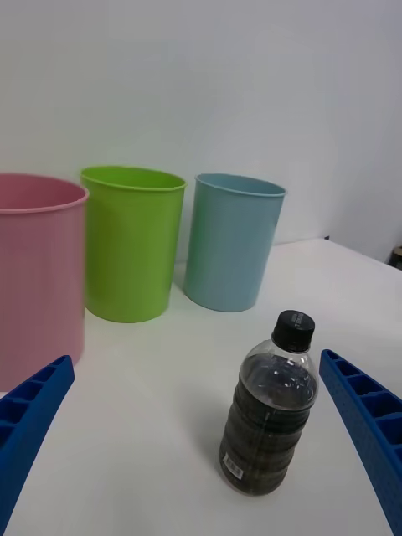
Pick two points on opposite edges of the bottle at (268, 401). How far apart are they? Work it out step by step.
Real size ≈ 6.5 cm
Edge pixels: (234, 392), (309, 412)
Size in the image = √((309 − 234)² + (412 − 392)²) = 78 px
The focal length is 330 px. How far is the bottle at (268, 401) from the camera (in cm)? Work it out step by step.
Distance = focal length × real size / size in the image = 330 × 6.5 / 78 = 27.5 cm
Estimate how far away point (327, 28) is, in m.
0.695
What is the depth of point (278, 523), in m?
0.294
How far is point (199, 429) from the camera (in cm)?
37.2
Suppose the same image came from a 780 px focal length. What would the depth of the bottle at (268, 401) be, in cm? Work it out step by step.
Distance = focal length × real size / size in the image = 780 × 6.5 / 78 = 65.0 cm
